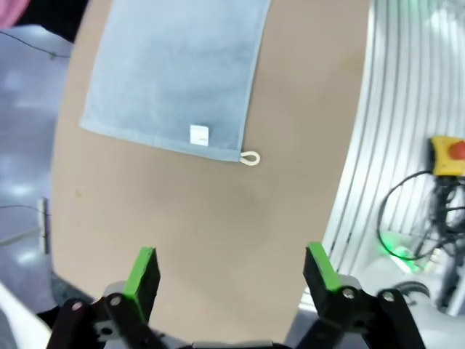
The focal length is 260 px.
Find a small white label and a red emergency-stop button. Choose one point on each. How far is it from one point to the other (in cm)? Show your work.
Small white label: at (199, 132), depth ≈ 43.0 cm
Red emergency-stop button: at (458, 148), depth ≈ 37.0 cm
Gap across the image ≈ 49.0 cm
Depth gap = 43.0 - 37.0 = 6.0 cm
Straight-line distance = √(gap across the image² + depth gap²) = √(49.0² + 6.0²) = 49.4 cm
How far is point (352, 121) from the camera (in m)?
0.373
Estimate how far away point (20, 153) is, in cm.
174.0
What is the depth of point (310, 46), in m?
0.373
